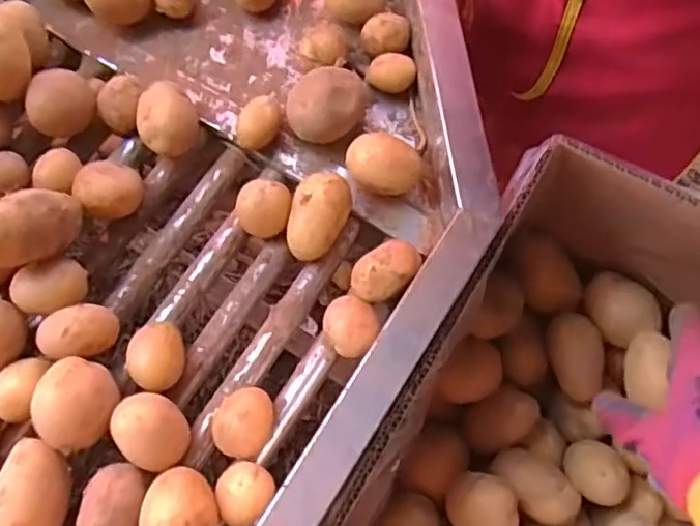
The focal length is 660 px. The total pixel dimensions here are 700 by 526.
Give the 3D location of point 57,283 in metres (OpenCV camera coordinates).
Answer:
(-0.169, 0.012, 0.383)

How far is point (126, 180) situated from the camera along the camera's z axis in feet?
1.35

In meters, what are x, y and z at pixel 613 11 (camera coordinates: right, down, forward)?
(0.162, -0.154, 0.407)

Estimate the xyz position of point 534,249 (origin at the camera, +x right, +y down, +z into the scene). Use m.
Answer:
(0.137, -0.010, 0.491)

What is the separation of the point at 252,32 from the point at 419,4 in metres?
0.12

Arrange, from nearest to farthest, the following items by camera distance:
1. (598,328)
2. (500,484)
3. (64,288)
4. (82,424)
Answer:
(82,424) → (64,288) → (500,484) → (598,328)

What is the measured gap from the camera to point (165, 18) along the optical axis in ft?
1.54

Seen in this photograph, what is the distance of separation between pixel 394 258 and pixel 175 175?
164 mm

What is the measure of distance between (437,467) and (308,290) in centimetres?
16.0

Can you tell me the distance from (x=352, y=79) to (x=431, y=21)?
6.2 cm

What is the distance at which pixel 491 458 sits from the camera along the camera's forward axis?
1.546ft

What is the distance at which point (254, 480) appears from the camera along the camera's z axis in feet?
1.15

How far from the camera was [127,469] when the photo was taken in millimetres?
354

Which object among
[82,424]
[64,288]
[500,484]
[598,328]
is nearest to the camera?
[82,424]

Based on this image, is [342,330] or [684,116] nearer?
[342,330]

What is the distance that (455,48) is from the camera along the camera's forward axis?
1.357 feet

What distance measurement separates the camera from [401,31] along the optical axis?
1.466 feet

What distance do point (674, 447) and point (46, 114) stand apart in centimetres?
40.6

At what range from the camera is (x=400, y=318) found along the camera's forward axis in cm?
35.6

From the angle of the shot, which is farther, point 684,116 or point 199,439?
point 684,116

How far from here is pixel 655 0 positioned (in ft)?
1.25

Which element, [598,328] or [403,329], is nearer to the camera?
[403,329]

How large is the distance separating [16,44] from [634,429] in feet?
1.42
